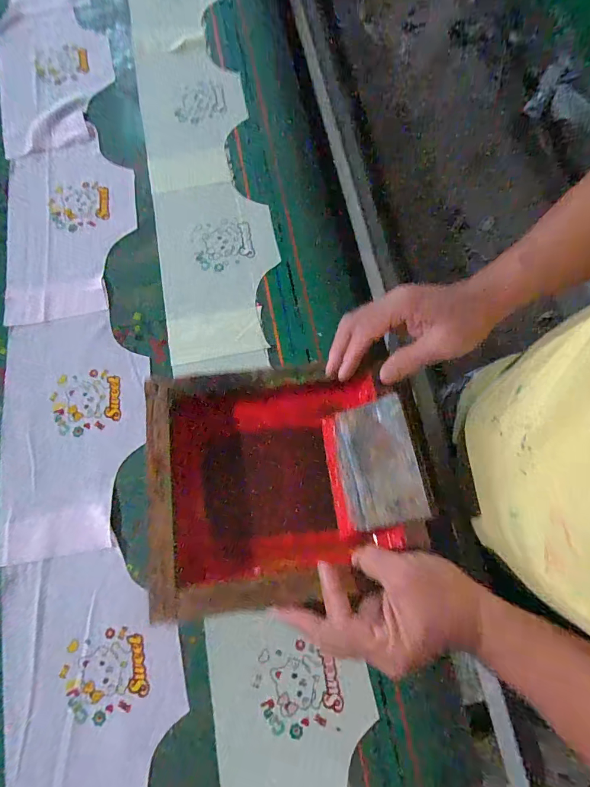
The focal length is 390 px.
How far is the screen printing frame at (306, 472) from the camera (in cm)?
37.9
